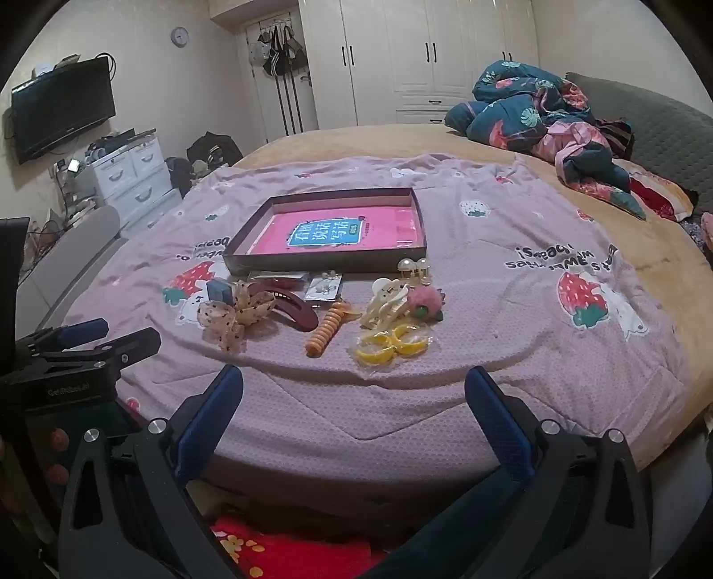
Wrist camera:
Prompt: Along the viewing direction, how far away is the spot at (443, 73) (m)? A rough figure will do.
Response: 1.90 m

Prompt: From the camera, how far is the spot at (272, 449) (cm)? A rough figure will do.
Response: 21 cm

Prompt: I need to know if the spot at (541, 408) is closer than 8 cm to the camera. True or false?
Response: False

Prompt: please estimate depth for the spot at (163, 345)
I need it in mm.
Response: 296 mm

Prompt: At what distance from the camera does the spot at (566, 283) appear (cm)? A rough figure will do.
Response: 30 cm

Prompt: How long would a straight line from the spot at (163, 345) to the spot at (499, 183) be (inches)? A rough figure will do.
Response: 29 in

